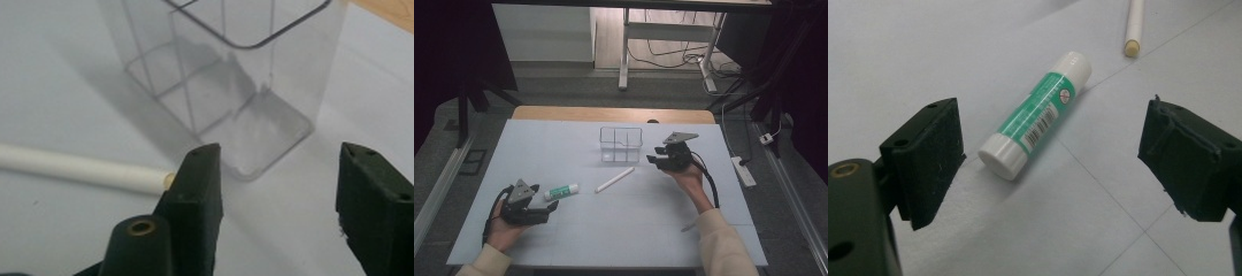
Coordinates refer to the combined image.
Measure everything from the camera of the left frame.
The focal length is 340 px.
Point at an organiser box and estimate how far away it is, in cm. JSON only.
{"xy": [232, 60], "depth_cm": 11.6}
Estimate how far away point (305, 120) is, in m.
0.189
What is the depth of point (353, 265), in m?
0.155
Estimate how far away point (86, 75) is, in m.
0.227
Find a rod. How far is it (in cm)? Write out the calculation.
Pixel: (46, 165)
Edges: (44, 176), (48, 151)
Size in pixels = √((48 − 44)² + (176 − 151)²) = 25 px
Actual size ≈ 1.3 cm
Distance = focal length × actual size / size in pixels = 340 × 1.3 / 25 = 17.7 cm
